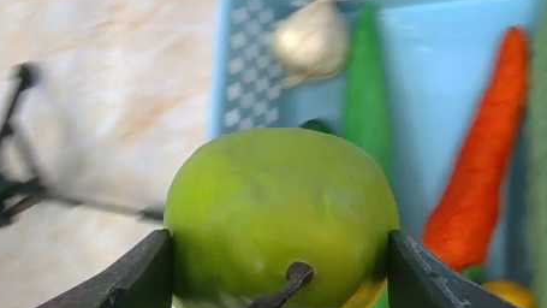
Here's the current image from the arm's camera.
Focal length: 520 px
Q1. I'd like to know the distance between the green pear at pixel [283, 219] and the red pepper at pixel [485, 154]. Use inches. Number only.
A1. 7

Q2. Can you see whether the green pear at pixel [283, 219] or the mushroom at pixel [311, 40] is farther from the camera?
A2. mushroom

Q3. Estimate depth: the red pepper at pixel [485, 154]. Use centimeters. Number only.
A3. 27

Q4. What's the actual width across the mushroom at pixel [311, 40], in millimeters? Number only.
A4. 48

